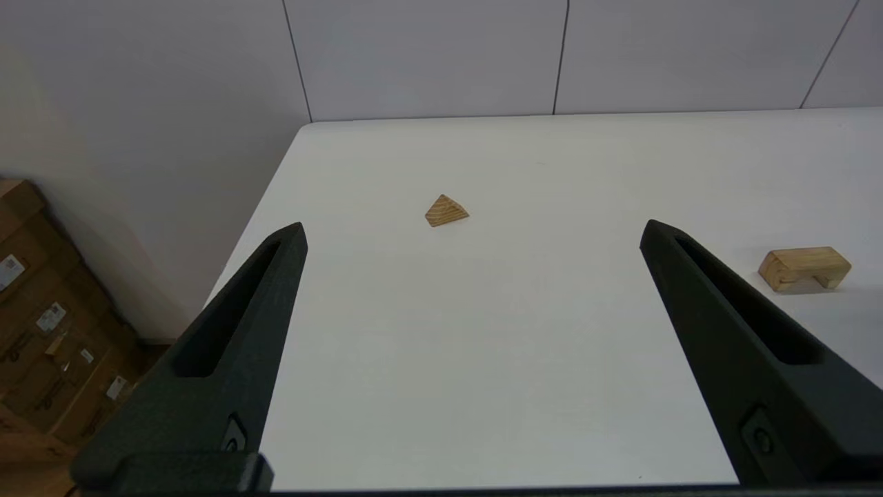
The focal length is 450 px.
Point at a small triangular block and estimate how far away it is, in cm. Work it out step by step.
Location: (445, 211)
Edge pixels: (426, 214), (459, 204)
Size in pixels = √((459 - 426)² + (214 - 204)²) = 34 px
Physical size ≈ 4.1 cm
Distance from the camera = focal length × physical size / size in pixels = 450 × 4.1 / 34 = 54.3 cm
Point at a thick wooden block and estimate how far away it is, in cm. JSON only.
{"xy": [792, 264], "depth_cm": 40.8}
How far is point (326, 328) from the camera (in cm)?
40.5
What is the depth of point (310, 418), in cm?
33.9
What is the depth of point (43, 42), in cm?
65.6
